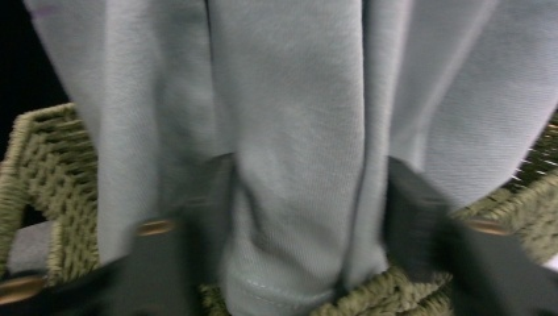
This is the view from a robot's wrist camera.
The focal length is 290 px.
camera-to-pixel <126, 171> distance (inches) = 3.5
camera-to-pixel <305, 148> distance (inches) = 3.2
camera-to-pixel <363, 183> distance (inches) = 3.4
